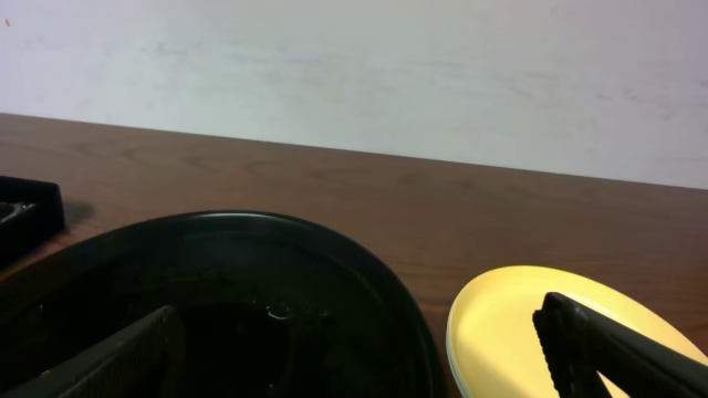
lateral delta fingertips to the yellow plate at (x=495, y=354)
Should be 11.1 centimetres right.
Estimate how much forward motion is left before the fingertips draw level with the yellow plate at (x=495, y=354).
About 13.0 centimetres, forward only.
